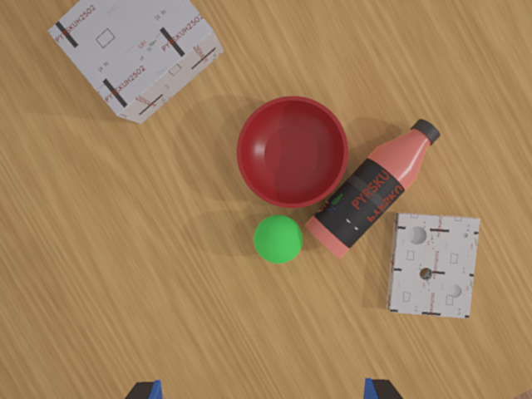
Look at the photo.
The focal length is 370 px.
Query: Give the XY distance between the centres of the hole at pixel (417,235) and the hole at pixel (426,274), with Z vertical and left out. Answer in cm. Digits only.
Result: 4.7
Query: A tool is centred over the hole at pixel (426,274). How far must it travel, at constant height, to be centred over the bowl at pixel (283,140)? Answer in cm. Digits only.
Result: 21.3
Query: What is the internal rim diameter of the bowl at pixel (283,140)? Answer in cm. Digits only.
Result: 11.5
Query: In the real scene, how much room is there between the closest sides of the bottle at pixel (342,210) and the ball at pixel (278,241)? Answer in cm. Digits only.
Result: 0.7
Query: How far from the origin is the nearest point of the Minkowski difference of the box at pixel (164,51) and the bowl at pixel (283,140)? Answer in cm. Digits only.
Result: 8.5
